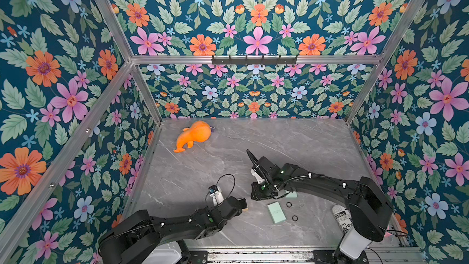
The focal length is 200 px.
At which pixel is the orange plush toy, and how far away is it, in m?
(200, 131), 1.083 m
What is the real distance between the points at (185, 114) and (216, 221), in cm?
76.2
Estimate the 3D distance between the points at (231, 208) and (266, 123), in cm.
66.7
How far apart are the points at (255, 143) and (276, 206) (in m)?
0.37
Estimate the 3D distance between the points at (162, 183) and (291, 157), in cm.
66.6
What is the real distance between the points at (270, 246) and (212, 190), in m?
0.32
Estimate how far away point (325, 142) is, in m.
1.13
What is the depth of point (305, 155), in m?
1.07
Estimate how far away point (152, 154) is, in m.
1.09
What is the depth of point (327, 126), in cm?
120.0
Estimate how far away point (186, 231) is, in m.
0.54
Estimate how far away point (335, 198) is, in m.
0.51
